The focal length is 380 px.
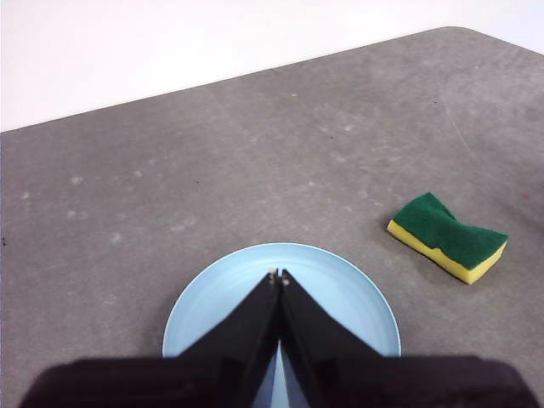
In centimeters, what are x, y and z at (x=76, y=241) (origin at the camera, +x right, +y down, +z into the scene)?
(-23.4, 4.3, 45.1)

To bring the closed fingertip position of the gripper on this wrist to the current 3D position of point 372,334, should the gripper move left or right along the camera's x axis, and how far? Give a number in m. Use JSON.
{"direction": "right", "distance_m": 0.086}

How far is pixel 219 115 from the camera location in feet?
2.234

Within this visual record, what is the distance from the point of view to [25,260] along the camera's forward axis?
0.429 m

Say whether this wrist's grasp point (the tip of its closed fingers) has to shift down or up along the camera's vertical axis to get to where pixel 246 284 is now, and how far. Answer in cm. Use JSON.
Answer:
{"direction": "down", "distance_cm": 5.5}

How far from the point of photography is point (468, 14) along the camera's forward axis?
1.021 metres

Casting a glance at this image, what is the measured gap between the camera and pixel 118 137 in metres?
0.625

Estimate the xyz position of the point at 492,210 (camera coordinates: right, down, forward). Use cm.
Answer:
(27.1, 0.7, 49.2)

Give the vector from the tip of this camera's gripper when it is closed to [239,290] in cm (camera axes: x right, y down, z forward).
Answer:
(-4.0, 6.0, 26.0)

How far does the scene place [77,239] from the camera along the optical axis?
45.4 cm

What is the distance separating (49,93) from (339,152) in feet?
1.580

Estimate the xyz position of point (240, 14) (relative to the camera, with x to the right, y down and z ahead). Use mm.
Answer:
(-72, -356, 723)

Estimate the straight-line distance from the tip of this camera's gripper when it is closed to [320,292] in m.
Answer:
0.266

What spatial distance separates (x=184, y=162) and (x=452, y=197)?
1.238 ft

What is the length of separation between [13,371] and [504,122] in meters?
0.749

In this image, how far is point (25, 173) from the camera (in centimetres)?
55.3

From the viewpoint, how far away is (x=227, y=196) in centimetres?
51.2

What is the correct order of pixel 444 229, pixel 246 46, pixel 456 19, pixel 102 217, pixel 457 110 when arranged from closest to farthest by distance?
pixel 444 229
pixel 102 217
pixel 457 110
pixel 246 46
pixel 456 19

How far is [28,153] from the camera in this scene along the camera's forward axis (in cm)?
59.1

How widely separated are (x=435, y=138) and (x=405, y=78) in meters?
0.228

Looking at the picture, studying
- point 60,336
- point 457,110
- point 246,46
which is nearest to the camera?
point 60,336

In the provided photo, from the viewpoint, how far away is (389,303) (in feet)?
1.270

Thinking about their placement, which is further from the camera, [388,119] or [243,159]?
[388,119]

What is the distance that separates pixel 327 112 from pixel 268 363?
62.9 centimetres

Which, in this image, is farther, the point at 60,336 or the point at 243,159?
the point at 243,159

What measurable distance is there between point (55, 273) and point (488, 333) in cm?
44.0

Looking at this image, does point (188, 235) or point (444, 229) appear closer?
point (444, 229)
